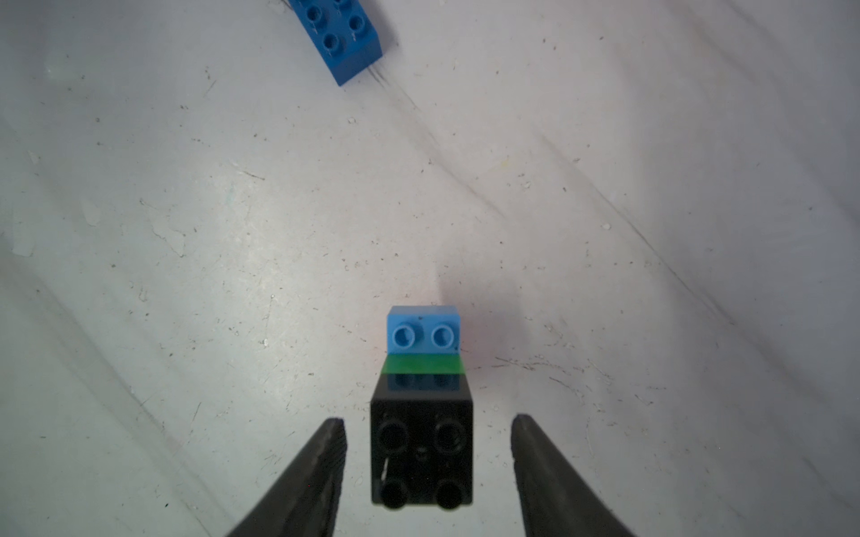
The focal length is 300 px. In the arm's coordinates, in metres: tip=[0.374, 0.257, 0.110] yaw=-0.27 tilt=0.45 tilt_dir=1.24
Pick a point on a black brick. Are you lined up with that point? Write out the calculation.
Black brick: pixel (420, 445)
Where the gripper would land: (426, 434)
Gap right in the picture ~ -0.002 m
Gap up in the picture ~ -0.001 m
Picture right, in the arm's axes = (cos(yaw), sin(yaw)) = (cos(-0.27), sin(-0.27)) = (0.964, -0.267)
Picture up, in the arm's axes = (-sin(yaw), cos(yaw)) = (0.267, 0.964)
Move = gap right * picture right + gap up * picture up = -0.002 * (0.964, -0.267) + (-0.001) * (0.267, 0.964) = (-0.002, 0.000) m
New position = tip + move = (0.374, 0.257) + (-0.002, 0.000) = (0.372, 0.257) m
Distance to move = sqrt((-0.002)**2 + 0.000**2) = 0.002 m
Lined up (within 0.02 m)? 0.002 < 0.02, so yes
